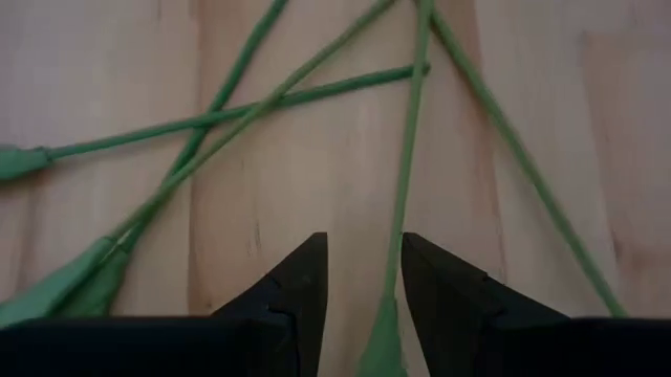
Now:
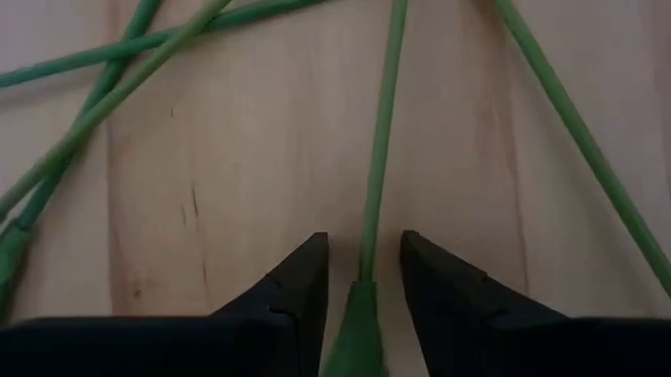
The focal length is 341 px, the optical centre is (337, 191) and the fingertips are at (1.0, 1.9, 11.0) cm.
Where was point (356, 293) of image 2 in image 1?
[382, 309]
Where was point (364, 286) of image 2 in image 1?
[388, 303]
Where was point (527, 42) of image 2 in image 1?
[500, 116]
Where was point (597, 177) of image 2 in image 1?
[557, 226]
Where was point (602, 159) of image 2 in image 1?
[559, 207]
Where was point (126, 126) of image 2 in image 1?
[206, 176]
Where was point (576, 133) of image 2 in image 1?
[539, 186]
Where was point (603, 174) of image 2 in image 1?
[562, 220]
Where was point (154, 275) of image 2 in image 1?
[222, 292]
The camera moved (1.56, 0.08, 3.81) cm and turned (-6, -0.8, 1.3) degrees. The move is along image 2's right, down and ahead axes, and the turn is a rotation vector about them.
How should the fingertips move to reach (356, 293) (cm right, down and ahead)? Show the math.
In image 1: (382, 309)
Lens distortion: small
Corrected for the turn = (382, 309) rotated by (6, 0.8, -1.3) degrees = (388, 269)
Disparity in x = 388 − 356 = 32 px
Pixels from centre = 388 − 337 = 51 px
Depth = (focal length × move right − pixels from centre × move ahead) ÷ disparity = (341 × 1.56 − 51 × 3.81) ÷ 32 = (531.96 − 194.31) ÷ 32 = 337.65 ÷ 32 = 10.6 cm
Right of the camera = (x − centre x) × depth ÷ focal length = (356 − 337) × 10.6 ÷ 341 = 0.6 cm
Down from the camera = (y − centre y) × depth ÷ focal length = (293 − 191) × 10.6 ÷ 341 = 3.2 cm
Offset = (right, down, depth) − fingertips = (0.6, 3.2, 10.6) − (1.0, 1.9, 11.0) = (-0.4, 1.3, -0.4) cm
Would the fingertips close on that exact spot? maybe
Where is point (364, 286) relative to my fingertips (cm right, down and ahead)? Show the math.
In image 1: (388, 303)
Lens distortion: small
Corrected for the turn = (388, 303) rotated by (6, 0.8, -1.3) degrees = (393, 264)
Disparity in x = 393 − 364 = 29 px
Pixels from centre = 393 − 337 = 56 px
Depth = (focal length × move right − pixels from centre × move ahead) ÷ disparity = (341 × 1.56 − 56 × 3.81) ÷ 29 = (531.96 − 213.36) ÷ 29 = 318.6 ÷ 29 = 11.0 cm
Right of the camera = (x − centre x) × depth ÷ focal length = (364 − 337) × 11.0 ÷ 341 = 0.9 cm
Down from the camera = (y − centre y) × depth ÷ focal length = (286 − 191) × 11.0 ÷ 341 = 3.1 cm
Offset = (right, down, depth) − fingertips = (0.9, 3.1, 11.0) − (1.0, 1.9, 11.0) = (-0.1, 1.2, 0.0) cm
Would the fingertips close on that exact spot? maybe
